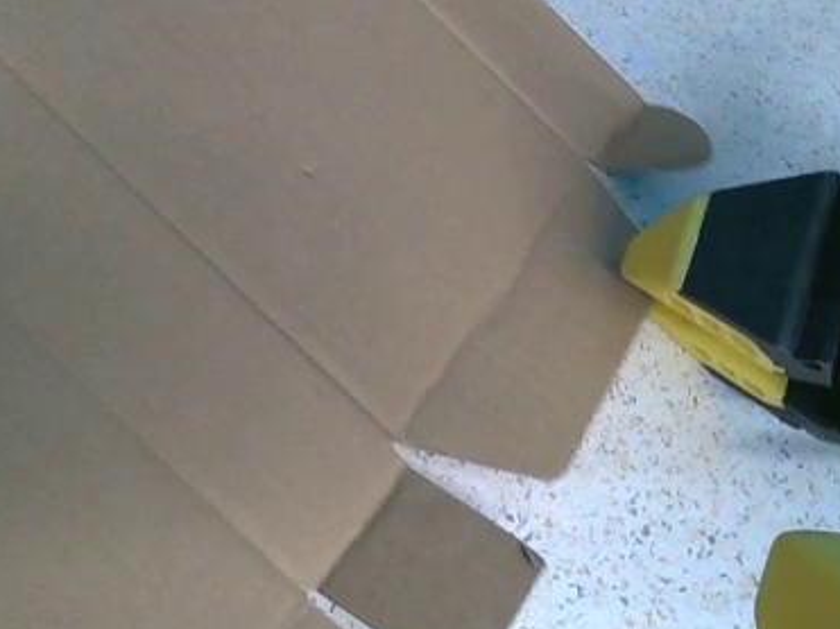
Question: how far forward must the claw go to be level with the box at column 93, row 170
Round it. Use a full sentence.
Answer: Along the gripper's pointing direction, the box at column 93, row 170 lies ahead of the fingertips by 7 inches.

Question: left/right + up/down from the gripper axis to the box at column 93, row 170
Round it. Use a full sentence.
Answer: In the gripper's frame, pointing the fingers straight at the box at column 93, row 170 calls for a shift of 3 inches to the left and 1 inch down.

